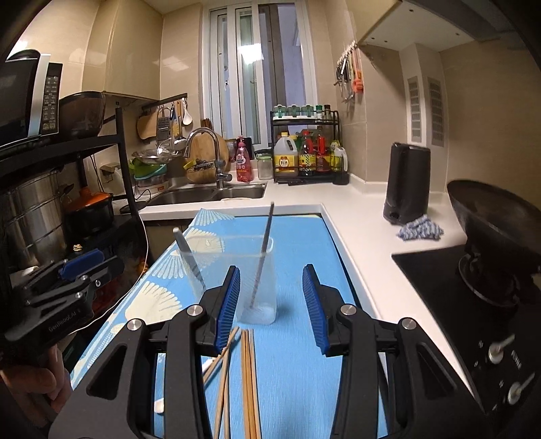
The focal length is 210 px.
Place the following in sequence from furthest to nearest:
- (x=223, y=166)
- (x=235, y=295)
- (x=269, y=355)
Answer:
(x=223, y=166) > (x=269, y=355) > (x=235, y=295)

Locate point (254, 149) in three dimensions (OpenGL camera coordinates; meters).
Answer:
(-0.111, 0.487, -1.349)

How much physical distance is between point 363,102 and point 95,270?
38.56 inches

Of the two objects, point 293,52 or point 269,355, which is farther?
point 293,52

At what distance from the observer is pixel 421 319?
233 millimetres

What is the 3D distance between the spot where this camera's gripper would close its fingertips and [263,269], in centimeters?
16.9

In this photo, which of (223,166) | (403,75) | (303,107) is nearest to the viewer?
(403,75)

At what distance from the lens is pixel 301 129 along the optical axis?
1.162 metres

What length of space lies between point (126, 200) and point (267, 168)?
89.0cm

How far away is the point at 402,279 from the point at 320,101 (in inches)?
46.77

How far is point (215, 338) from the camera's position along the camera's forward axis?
0.230ft

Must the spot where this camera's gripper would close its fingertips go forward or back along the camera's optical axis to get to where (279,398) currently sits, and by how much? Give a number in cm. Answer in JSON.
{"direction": "forward", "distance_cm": 7.3}

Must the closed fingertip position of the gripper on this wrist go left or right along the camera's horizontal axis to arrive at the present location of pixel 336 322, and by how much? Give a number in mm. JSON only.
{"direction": "right", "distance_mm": 27}

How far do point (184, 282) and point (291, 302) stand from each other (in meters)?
0.256

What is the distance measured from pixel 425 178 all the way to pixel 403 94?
503 mm

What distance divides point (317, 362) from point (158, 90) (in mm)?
1642

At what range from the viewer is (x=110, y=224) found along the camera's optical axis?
692mm

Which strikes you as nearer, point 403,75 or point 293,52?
point 403,75

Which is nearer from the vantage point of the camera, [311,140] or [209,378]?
[209,378]

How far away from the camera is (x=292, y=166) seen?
1.109 meters

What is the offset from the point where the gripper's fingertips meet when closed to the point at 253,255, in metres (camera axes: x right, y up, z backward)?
(-0.025, -0.010, -0.154)

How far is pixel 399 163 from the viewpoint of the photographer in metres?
0.468

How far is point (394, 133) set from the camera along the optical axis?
2.422ft

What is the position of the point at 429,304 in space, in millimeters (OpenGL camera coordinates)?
(265, -140, -251)

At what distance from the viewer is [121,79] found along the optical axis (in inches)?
27.39

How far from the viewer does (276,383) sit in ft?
0.743

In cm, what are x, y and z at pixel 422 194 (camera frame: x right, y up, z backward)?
(44.6, 8.0, -48.6)
